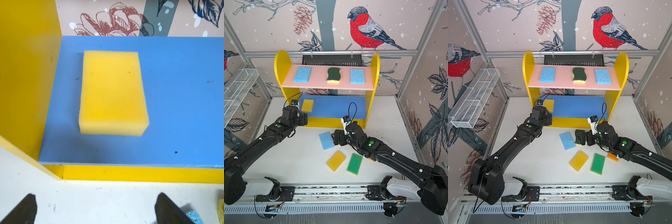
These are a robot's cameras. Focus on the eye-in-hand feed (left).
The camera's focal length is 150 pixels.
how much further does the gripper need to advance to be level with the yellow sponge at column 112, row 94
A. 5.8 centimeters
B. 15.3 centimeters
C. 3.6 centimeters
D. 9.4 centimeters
D.
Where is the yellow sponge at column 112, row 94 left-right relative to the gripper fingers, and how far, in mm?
20 millimeters right
